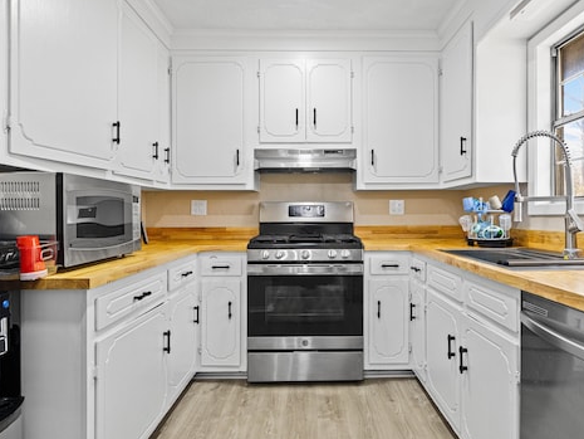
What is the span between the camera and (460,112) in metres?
2.66

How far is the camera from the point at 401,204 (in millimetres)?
3364

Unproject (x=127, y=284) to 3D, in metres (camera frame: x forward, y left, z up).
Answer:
(1.80, 0.67, -0.27)

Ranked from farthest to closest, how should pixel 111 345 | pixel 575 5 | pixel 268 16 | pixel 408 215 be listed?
pixel 408 215, pixel 268 16, pixel 575 5, pixel 111 345

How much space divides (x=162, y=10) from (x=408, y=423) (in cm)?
288

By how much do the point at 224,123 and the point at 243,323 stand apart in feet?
4.63

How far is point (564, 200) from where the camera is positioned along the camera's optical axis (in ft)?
6.29

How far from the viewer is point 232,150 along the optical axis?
312cm

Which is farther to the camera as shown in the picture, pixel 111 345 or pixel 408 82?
pixel 408 82

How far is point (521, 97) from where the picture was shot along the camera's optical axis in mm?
2418

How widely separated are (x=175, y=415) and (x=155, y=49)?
7.32ft

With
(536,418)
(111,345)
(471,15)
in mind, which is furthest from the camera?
(471,15)

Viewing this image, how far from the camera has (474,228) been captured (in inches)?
99.3

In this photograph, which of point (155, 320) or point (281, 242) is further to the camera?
point (281, 242)

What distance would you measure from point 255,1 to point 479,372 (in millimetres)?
2385

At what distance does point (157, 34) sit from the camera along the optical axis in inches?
112

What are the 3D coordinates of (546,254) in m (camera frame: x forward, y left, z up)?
(1.98, -1.22, -0.17)

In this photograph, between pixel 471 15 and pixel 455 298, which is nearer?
pixel 455 298

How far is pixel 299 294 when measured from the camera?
109 inches

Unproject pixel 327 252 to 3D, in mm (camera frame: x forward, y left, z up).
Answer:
(2754, -231, -211)

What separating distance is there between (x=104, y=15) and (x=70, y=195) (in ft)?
3.41

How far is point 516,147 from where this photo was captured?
188 cm

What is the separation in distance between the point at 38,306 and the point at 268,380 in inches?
64.4
